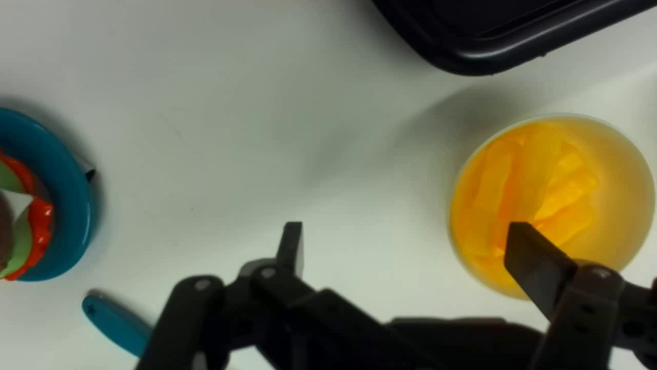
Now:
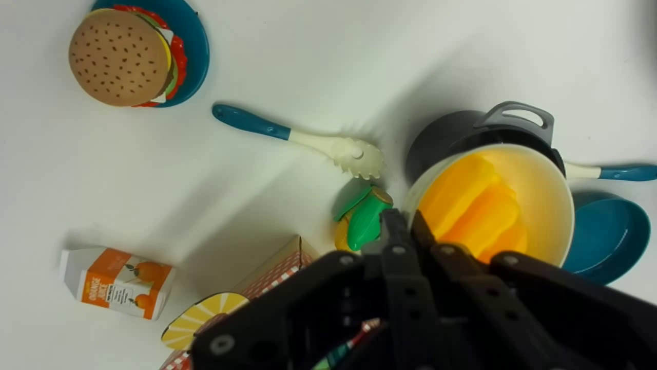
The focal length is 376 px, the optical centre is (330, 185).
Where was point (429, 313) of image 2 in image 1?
on the gripper
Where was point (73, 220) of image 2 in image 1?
out of view
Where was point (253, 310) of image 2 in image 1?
on the gripper
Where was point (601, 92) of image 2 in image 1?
out of view
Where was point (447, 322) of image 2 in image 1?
on the gripper
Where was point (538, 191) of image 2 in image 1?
out of view
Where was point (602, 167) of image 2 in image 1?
out of view
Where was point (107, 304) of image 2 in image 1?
out of view
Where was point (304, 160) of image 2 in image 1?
out of view
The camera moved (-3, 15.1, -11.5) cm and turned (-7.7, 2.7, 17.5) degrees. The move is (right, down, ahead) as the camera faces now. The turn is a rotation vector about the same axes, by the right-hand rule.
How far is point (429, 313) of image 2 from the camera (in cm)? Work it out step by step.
In image 1: it moves with the camera, so can't triangulate
Depth ≈ 9.0 cm
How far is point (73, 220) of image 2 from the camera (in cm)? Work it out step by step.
In image 1: out of view, so can't triangulate
Depth ≈ 38.0 cm
